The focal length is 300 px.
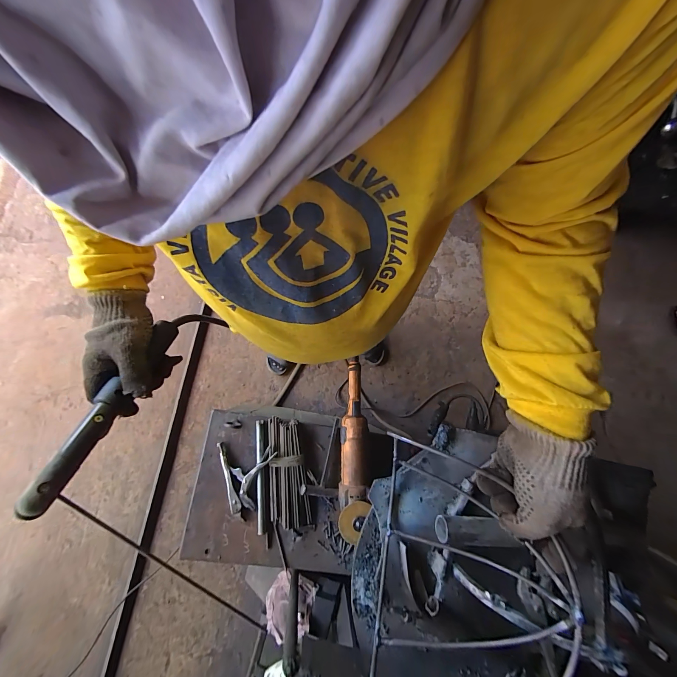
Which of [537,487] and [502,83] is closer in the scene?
[502,83]

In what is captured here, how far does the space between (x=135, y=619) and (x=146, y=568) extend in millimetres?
158

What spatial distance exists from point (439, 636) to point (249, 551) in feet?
1.44

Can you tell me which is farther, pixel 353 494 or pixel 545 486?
pixel 353 494

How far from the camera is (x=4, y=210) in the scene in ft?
4.74

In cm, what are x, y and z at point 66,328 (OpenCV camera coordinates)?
(-118.3, -4.2, 130.9)

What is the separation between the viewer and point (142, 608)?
104.5 cm

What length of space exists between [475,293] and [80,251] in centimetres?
141.4

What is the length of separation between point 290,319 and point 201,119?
164 millimetres

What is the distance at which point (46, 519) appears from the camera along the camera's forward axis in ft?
3.59

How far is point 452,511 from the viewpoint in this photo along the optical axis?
424mm

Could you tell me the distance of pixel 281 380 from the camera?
124.7 cm

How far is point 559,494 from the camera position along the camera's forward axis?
250 mm

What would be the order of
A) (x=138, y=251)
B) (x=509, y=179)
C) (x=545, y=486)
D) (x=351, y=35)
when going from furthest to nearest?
(x=138, y=251) > (x=545, y=486) > (x=509, y=179) > (x=351, y=35)

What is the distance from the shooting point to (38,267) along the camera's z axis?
135.7 centimetres

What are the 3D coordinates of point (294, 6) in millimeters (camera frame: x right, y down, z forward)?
(-16, -120, 109)

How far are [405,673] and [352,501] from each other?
26.5cm

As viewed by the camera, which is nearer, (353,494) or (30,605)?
(353,494)

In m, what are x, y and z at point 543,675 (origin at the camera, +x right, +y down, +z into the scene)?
(0.282, 0.463, 0.413)

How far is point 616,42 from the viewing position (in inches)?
4.92

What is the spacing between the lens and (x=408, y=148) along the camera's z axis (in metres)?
0.15

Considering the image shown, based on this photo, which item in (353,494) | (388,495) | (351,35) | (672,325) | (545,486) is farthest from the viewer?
(672,325)

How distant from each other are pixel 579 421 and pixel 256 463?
0.63 meters
